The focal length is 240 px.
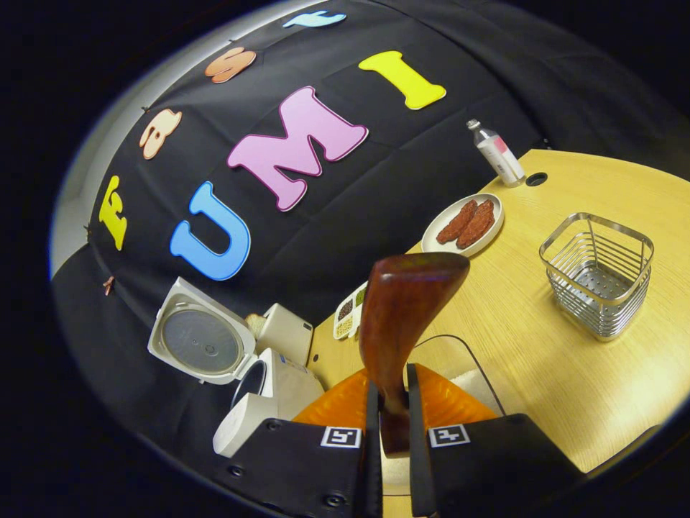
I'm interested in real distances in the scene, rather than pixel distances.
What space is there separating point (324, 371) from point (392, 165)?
0.65 m

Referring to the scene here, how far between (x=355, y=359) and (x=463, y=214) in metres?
0.44

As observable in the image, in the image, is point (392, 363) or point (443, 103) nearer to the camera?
point (392, 363)

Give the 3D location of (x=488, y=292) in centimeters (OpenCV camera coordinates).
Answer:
(21.2, 5.7, 29.2)

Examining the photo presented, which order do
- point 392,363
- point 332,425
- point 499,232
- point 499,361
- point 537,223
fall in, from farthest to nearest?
point 499,232, point 537,223, point 499,361, point 392,363, point 332,425

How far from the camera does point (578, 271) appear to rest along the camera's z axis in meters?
0.16

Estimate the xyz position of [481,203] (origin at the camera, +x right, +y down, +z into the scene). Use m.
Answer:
(0.293, -0.142, 0.429)

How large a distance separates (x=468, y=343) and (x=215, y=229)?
0.79 meters

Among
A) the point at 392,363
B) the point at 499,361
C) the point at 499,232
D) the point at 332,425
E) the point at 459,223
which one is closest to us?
the point at 332,425

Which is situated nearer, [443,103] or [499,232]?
[499,232]

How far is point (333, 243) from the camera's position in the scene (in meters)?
0.70

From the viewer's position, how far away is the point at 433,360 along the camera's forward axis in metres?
0.29

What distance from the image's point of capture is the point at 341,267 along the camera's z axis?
0.73m

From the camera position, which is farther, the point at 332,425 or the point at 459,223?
the point at 459,223

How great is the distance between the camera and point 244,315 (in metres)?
0.81

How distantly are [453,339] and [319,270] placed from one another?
1.699 feet

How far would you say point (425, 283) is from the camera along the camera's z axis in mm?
73

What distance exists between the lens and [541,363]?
0.493 feet

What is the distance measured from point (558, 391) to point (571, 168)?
46.1 cm

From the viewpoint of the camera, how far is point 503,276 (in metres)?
0.29

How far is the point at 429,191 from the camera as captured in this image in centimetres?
61.7

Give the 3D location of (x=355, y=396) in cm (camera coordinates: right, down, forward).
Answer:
(0.2, 7.5, 9.3)

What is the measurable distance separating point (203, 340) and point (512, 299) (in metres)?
0.59
